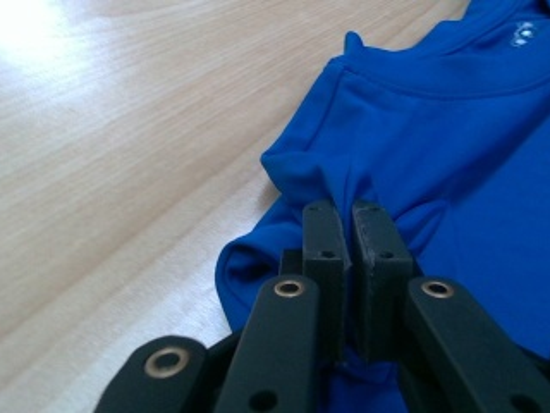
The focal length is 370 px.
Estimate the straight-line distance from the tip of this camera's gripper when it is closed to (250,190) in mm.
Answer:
35

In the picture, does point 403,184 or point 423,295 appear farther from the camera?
point 403,184

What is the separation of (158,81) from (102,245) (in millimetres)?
73

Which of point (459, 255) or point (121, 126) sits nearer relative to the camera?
point (459, 255)

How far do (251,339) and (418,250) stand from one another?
5.8 cm

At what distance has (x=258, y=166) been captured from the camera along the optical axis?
0.13 meters

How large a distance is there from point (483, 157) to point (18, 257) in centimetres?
14.9

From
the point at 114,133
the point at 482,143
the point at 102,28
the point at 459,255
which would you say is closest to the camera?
the point at 459,255

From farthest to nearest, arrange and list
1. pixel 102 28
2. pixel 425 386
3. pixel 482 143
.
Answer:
pixel 102 28 → pixel 482 143 → pixel 425 386

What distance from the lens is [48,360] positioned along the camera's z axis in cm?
10.2

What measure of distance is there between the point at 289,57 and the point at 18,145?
11.0 centimetres

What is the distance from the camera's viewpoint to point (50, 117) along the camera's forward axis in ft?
0.47

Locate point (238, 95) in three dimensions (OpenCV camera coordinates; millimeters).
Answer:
(-15, -45, 153)

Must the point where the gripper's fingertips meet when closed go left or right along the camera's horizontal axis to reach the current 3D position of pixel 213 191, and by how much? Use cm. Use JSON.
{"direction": "left", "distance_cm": 4.1}

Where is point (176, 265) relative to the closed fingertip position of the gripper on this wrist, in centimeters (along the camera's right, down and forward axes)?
(-5.0, 1.1, 0.4)

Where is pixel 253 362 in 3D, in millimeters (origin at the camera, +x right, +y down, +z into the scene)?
(-3, 22, 54)

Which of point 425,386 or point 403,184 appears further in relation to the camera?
point 403,184

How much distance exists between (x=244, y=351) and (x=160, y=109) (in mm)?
116

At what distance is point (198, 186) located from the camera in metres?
0.13

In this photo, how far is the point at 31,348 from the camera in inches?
4.06

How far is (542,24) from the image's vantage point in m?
0.18

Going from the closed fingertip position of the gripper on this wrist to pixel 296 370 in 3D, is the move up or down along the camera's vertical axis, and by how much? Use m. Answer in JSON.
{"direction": "down", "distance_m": 0.017}

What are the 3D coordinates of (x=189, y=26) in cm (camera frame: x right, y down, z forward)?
(-3.9, -8.3, 17.5)

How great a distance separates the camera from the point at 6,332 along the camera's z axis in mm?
105

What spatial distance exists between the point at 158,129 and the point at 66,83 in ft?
0.15

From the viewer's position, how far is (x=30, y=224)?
4.79 inches

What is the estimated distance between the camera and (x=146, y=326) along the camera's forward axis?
106mm
